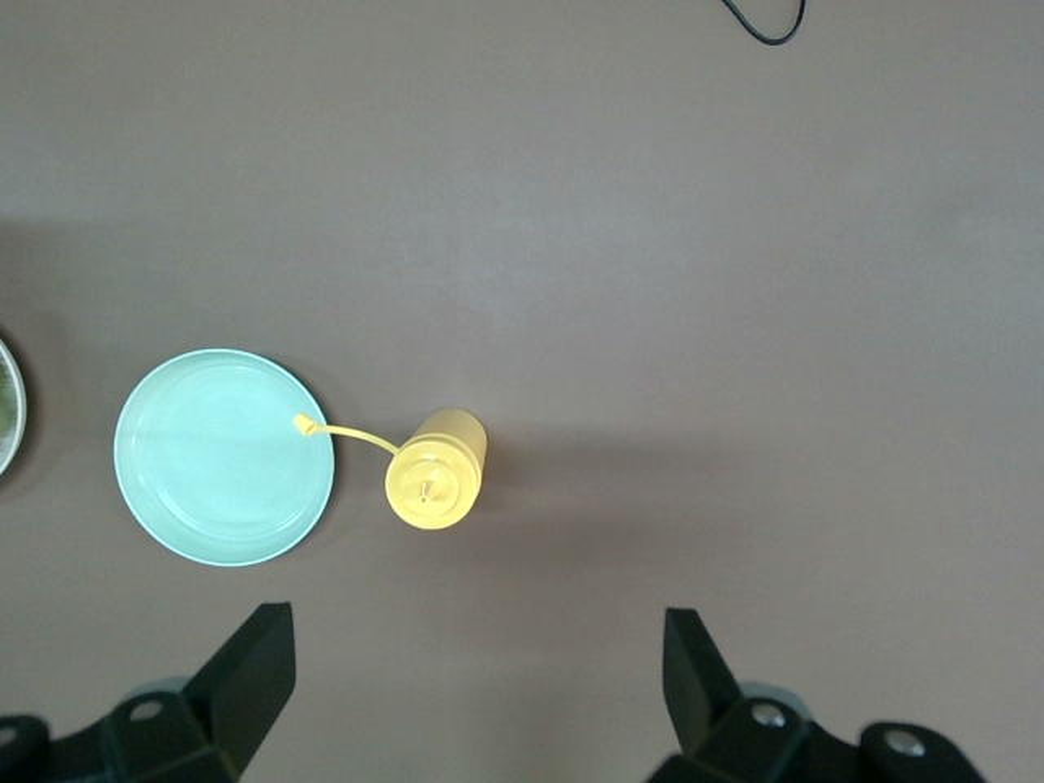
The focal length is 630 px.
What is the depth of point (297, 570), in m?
0.60
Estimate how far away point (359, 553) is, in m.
0.59
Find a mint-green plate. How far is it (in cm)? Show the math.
Pixel: (219, 473)
Edges: (115, 457), (333, 457)
Span in pixels = 333 - 115 = 218 px
Physical span: about 19.6 cm
Distance = focal length * physical span / span in pixels = 630 * 19.6 / 218 = 56.6 cm
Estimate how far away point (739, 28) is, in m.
0.55
